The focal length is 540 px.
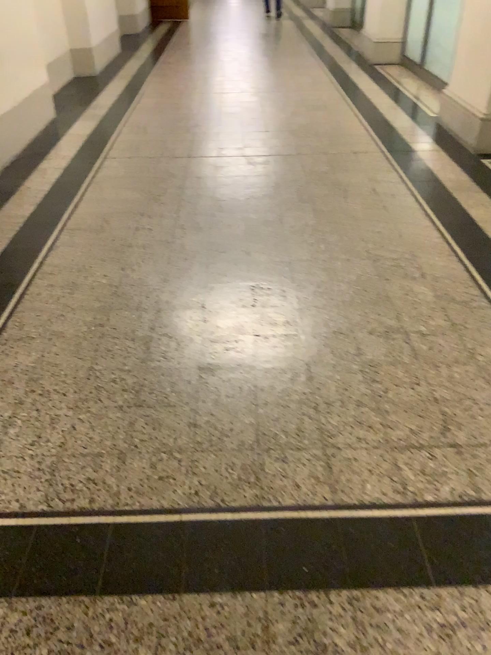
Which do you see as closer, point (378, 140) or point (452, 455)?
point (452, 455)

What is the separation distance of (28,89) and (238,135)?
1.62 metres

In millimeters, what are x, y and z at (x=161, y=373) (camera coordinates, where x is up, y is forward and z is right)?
(-191, 1948, -299)

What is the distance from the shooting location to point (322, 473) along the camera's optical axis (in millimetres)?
1579

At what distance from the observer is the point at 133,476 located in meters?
1.58

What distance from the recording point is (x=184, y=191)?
3.39 m

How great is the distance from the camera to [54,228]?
2982 millimetres

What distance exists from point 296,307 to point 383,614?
129 cm

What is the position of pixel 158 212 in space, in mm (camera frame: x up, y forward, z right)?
(624, 3135, -496)

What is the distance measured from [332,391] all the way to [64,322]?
3.71 feet

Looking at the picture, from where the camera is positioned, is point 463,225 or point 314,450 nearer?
point 314,450

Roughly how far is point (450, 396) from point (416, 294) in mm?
651

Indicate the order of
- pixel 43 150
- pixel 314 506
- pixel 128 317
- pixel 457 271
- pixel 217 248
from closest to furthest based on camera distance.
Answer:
pixel 314 506
pixel 128 317
pixel 457 271
pixel 217 248
pixel 43 150

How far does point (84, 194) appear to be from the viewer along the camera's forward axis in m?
3.38

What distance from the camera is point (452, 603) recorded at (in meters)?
1.26

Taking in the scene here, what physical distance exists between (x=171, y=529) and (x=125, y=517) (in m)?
0.14

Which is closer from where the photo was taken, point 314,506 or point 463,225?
point 314,506

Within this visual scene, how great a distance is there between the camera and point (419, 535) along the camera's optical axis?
1412 millimetres

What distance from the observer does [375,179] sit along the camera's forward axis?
3.54 meters

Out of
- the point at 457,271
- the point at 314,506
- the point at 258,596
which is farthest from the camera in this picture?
the point at 457,271

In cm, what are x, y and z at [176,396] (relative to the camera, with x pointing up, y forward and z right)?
(-26, 185, -23)

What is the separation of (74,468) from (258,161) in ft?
9.20

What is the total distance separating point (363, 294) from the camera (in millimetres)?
2373
